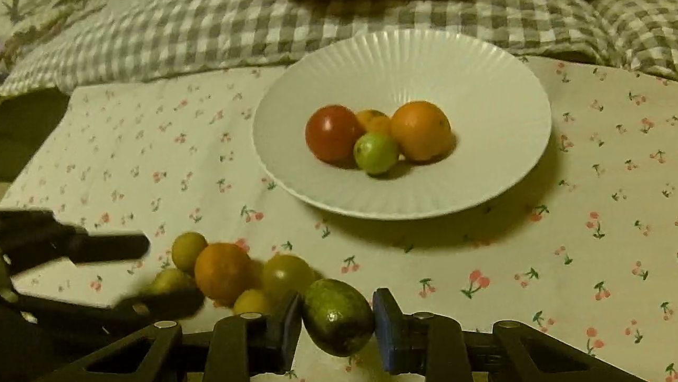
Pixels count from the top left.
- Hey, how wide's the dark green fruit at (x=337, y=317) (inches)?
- Somewhere near 0.9 in.
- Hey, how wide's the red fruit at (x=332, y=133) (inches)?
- Somewhere near 1.4 in.
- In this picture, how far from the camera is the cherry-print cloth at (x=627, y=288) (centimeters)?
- The camera is 18.5 cm from the cherry-print cloth at (x=627, y=288).
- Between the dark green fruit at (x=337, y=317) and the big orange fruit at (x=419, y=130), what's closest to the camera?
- The dark green fruit is closer to the camera.
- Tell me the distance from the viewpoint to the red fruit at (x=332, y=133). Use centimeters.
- It's 25.0 cm away.
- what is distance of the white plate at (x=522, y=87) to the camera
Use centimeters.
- About 26.0 cm.
